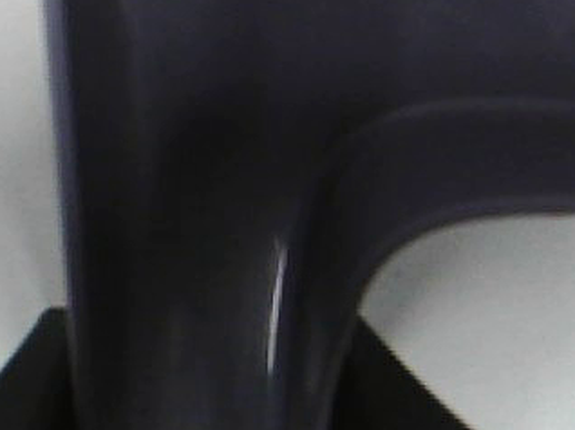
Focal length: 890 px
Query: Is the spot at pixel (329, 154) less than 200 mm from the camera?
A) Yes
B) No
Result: A
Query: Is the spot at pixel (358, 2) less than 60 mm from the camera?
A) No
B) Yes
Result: A
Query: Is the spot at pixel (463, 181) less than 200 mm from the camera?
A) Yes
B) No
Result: A
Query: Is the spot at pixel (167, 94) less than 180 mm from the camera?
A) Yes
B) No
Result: A
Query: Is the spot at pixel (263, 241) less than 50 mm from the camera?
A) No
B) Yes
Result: A
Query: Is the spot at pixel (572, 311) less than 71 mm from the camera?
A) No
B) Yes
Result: A
